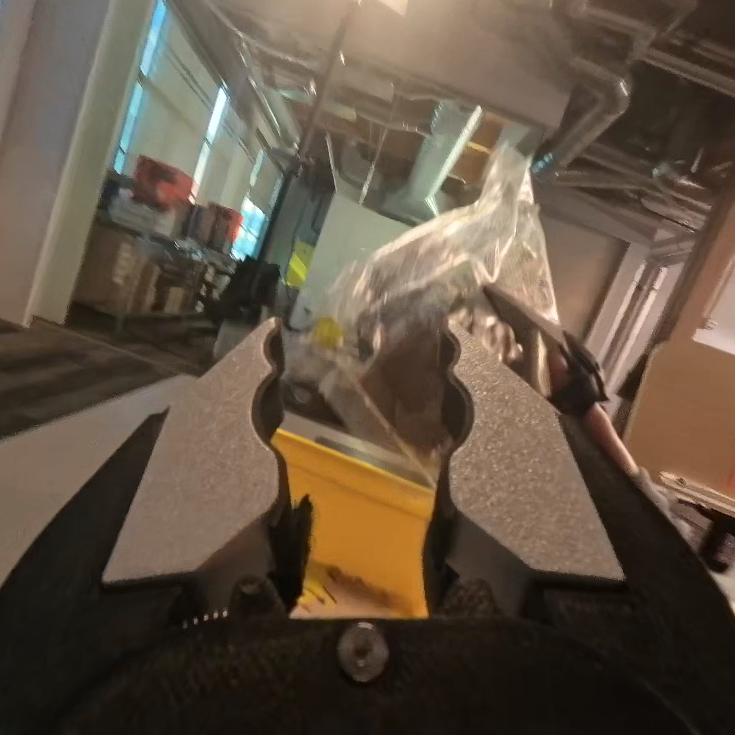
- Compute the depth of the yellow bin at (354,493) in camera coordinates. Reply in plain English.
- 0.39 m.
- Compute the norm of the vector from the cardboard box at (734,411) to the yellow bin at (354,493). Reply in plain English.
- roughly 0.63 m
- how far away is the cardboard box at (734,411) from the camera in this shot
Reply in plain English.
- Maybe 0.64 m.
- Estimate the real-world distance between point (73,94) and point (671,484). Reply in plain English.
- Looks like 3.53 m.
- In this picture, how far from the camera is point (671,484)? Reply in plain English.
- It's about 0.62 m away.
